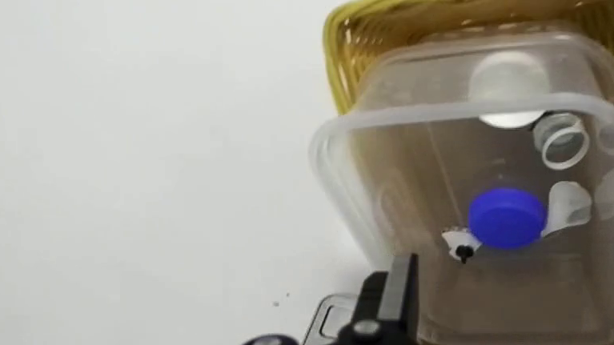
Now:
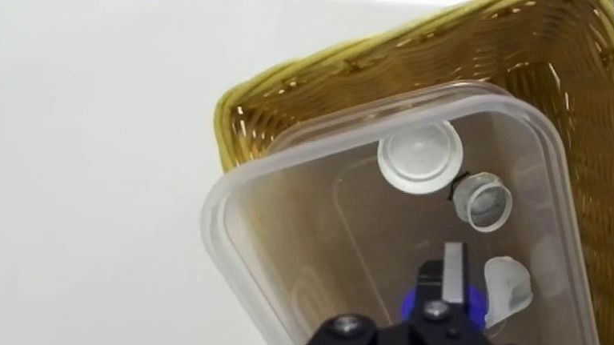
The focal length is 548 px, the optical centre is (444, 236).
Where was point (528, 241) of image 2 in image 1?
[597, 173]
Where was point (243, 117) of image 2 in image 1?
[349, 26]
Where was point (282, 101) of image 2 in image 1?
[389, 15]
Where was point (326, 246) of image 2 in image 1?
[412, 149]
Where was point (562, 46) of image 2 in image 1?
out of view
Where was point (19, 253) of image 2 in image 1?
[151, 89]
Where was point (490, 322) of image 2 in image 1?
[547, 230]
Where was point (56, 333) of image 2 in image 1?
[182, 158]
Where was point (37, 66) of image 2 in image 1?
out of view
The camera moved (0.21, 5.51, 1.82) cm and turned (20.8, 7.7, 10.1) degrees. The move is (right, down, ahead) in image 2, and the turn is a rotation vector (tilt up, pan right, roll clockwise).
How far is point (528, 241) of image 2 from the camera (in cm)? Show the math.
Match in image 1: (597, 173)
Lens distortion: small
Without the rotation = (597, 173) rotated by (-20.8, -7.7, -10.1) degrees = (526, 354)
Parallax in y = 354 - 241 = 113 px
Pixels from centre = 354 - 236 = 118 px
Depth = (focal length * move down - pixels from centre * move ahead) / parallax = (548 * 5.51 - 118 * 1.82) / 113 = (3019.48 - 214.76) / 113 = 2804.72 / 113 = 24.8 cm
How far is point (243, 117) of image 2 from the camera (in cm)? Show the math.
Match in image 1: (349, 26)
Lens distortion: small
Without the rotation = (349, 26) rotated by (-20.8, -7.7, -10.1) degrees = (261, 256)
Parallax in y = 256 - 117 = 139 px
Pixels from centre = 256 - 236 = 20 px
Depth = (focal length * move down - pixels from centre * move ahead) / parallax = (548 * 5.51 - 20 * 1.82) / 139 = (3019.48 - 36.4) / 139 = 2983.08 / 139 = 21.5 cm
